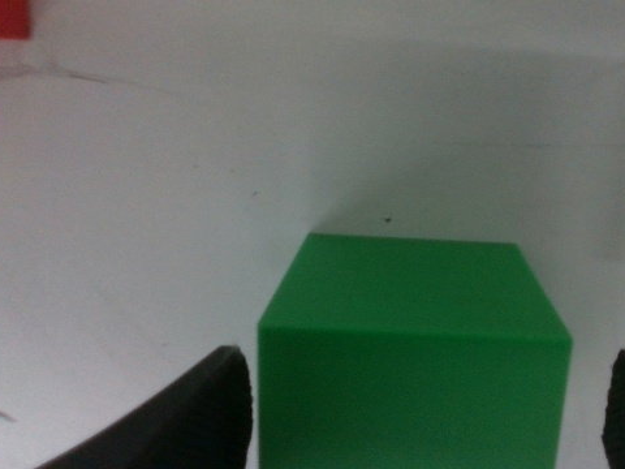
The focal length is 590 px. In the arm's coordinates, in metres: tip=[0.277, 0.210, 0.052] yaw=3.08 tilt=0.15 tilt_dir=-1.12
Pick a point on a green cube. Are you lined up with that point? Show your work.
Green cube: at (417, 340)
Going straight down, the gripper lands at: (431, 390)
Error right in the image ≈ -0.003 m
Error up in the image ≈ 0.015 m
Image right, in the arm's axes = (cos(yaw), sin(yaw)) = (cos(3.08), sin(3.08)) = (-0.998, 0.062)
Image up, in the arm's axes = (-sin(yaw), cos(yaw)) = (-0.062, -0.998)
Move = error right × image right + error up × image up = -0.003 × (-0.998, 0.062) + 0.015 × (-0.062, -0.998) = (0.002, -0.015) m
Target = tip + move = (0.277, 0.210) + (0.002, -0.015) = (0.279, 0.195) m
Length of the move = √(0.002² + (-0.015)²) = 0.015 m
Lined up (within 0.02 m)? 0.015 < 0.02, so yes
